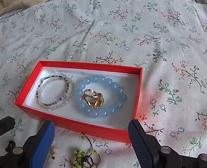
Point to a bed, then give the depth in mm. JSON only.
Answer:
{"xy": [172, 33], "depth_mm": 310}

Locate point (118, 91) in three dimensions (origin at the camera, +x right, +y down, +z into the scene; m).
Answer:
(0.019, 0.010, 0.192)

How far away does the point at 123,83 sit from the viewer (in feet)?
0.650

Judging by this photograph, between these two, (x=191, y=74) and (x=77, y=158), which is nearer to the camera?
(x=77, y=158)

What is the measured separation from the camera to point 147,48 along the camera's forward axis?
279 millimetres

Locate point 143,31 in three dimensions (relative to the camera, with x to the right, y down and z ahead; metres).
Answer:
(0.100, -0.127, 0.327)

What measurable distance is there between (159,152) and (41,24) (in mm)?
529

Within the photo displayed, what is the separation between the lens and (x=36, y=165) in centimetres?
6.6

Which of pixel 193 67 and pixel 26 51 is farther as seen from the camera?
pixel 26 51

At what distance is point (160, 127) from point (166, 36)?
0.212 m

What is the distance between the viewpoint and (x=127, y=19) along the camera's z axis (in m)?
0.371

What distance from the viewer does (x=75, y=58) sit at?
29.9 centimetres

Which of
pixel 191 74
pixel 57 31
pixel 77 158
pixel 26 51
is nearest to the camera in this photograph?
pixel 77 158

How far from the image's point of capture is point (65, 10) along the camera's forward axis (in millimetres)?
424

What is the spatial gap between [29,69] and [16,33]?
308 millimetres

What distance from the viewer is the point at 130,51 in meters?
0.280

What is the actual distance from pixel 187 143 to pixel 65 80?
0.706 feet

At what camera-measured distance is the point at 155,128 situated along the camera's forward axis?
0.193 metres
